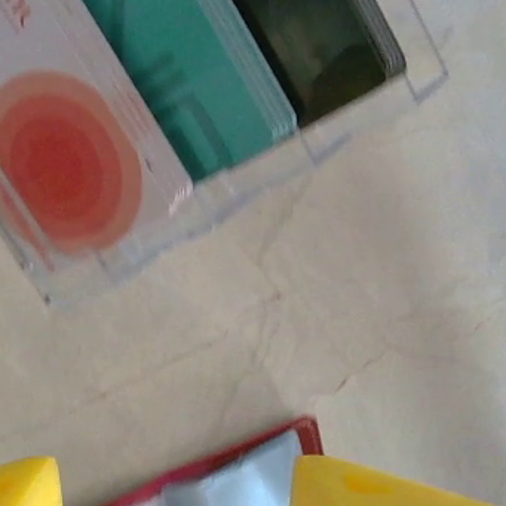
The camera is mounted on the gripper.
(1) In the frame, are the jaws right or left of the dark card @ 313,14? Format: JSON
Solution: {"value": "left"}
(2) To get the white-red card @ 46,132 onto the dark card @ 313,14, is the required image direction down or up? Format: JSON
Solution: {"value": "up"}
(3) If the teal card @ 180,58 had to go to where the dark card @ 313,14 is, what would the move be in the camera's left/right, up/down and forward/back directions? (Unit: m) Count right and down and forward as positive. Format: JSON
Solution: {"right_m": 0.035, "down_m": -0.011, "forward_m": -0.002}
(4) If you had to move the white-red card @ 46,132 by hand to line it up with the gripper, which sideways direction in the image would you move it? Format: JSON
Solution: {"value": "right"}
